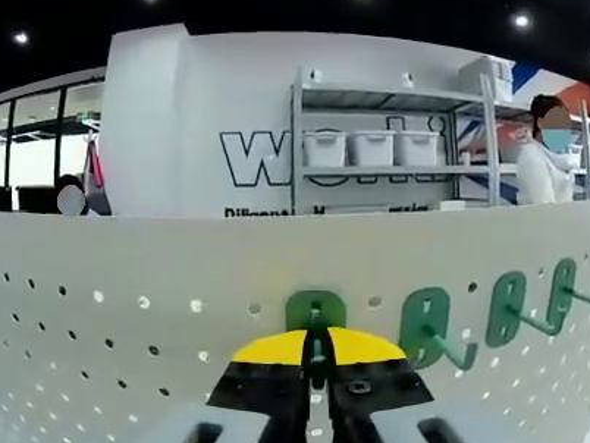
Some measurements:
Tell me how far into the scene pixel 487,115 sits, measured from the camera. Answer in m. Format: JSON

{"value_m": 1.90}

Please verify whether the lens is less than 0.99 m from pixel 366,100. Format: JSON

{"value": false}

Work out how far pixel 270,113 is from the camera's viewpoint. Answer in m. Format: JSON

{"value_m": 2.47}

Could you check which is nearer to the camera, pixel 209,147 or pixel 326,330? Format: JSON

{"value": "pixel 326,330"}

